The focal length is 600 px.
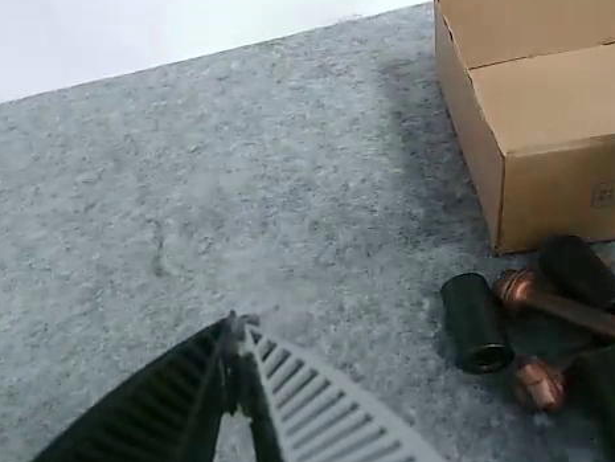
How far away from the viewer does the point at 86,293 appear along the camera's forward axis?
28.9cm

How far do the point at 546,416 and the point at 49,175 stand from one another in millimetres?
315

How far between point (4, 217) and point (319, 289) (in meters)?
0.21

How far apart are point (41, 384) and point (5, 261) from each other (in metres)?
0.10

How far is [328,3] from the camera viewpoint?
0.43 m

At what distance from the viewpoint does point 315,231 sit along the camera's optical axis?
287 mm

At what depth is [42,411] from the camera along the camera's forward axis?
0.24 meters

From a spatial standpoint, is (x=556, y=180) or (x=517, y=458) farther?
(x=556, y=180)

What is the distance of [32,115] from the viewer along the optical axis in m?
0.44

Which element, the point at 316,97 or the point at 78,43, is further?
the point at 78,43

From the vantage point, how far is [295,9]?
17.05 inches

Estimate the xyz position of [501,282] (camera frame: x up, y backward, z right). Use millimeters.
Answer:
(-19, -229, 73)

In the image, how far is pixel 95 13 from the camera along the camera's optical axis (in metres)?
0.43

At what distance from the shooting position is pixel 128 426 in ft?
0.30

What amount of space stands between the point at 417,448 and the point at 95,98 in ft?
1.34

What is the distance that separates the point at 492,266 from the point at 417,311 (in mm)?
38

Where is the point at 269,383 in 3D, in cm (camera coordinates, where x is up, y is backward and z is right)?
(-2.8, -11.0, -0.7)

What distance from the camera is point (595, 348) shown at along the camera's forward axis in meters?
0.20

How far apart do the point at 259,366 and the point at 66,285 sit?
0.704 feet

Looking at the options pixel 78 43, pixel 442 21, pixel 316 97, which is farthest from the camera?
pixel 78 43

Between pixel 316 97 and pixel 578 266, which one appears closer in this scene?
pixel 578 266

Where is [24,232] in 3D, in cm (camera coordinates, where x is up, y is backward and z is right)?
(-0.1, -33.7, -16.3)

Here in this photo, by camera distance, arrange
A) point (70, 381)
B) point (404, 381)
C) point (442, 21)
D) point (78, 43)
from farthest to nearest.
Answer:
point (78, 43), point (442, 21), point (70, 381), point (404, 381)
